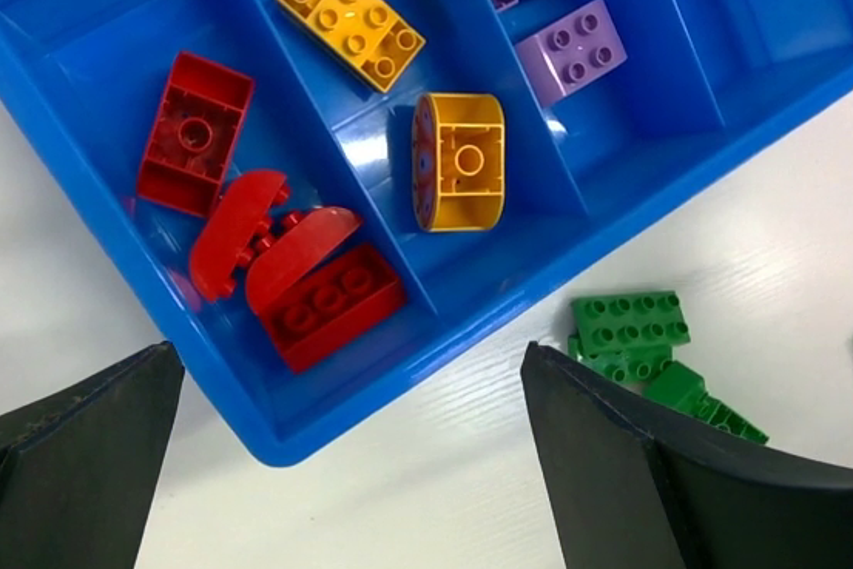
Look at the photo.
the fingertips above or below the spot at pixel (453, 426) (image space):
above
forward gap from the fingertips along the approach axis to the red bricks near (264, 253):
3.7 inches
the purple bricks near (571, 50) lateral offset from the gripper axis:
3.9 inches to the right
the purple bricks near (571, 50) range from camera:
10.9 inches
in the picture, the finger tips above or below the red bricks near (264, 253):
below
